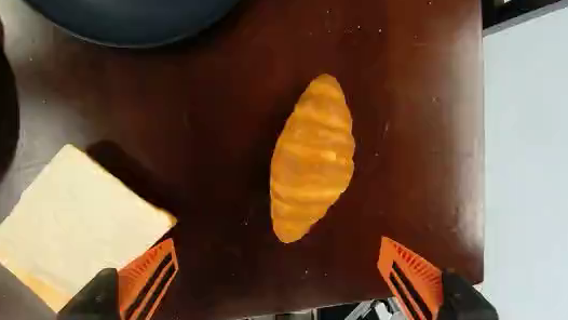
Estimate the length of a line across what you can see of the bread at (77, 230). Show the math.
True size ≈ 12.9 cm
Endpoints: (28, 287), (120, 182)
Size in the image = √((120 − 28)² + (287 − 182)²) = 140 px
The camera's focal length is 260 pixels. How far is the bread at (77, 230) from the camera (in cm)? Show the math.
Depth = focal length × true size ÷ size in the image = 260 × 12.9 ÷ 140 = 24.0 cm
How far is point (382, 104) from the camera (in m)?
0.22
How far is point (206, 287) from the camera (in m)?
0.28
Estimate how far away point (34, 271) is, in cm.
22.2
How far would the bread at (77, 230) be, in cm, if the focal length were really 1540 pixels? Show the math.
Depth = focal length × true size ÷ size in the image = 1540 × 12.9 ÷ 140 = 141.9 cm
